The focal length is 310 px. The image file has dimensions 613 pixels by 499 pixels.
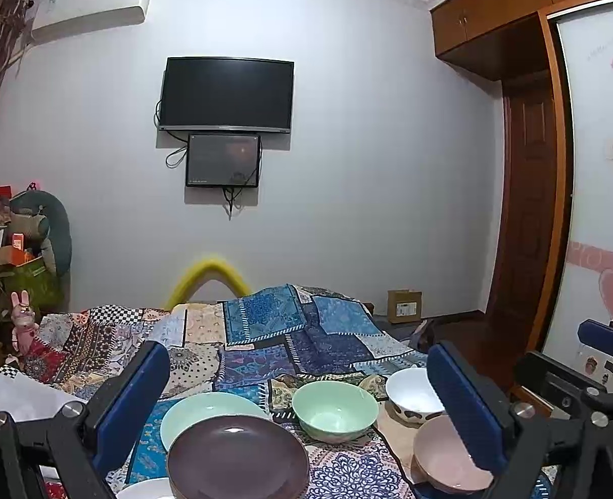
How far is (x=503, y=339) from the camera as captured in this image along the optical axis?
199.6 cm

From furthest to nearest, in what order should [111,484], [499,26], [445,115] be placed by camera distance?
[445,115] > [499,26] > [111,484]

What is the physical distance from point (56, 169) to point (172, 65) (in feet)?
3.023

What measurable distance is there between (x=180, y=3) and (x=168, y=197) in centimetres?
126.3

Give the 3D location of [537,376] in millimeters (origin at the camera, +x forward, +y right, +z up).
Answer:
(106, 108, -58)

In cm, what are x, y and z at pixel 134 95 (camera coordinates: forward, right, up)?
(142.3, -97.7, 88.9)

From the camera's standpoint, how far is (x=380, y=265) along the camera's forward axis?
2.012 metres

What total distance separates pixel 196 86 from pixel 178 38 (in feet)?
1.311

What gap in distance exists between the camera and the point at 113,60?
1337mm

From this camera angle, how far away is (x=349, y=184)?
1.852 metres

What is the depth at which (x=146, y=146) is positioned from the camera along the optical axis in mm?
1504

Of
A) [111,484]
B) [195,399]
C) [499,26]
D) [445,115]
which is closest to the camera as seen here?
[111,484]

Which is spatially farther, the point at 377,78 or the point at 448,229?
the point at 448,229

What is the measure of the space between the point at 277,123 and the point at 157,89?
739 mm

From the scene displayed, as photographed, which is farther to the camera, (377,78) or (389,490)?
(377,78)

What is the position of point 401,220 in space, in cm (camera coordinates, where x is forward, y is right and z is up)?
(199.1, 63.0, 19.1)

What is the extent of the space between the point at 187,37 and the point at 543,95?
2428 millimetres

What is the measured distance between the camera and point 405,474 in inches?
13.62

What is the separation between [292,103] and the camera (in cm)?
161.0

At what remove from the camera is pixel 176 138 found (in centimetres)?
154.4

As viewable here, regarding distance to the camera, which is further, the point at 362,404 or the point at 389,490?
the point at 362,404

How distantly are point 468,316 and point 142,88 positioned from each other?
2891 mm

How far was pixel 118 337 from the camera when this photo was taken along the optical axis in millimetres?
932
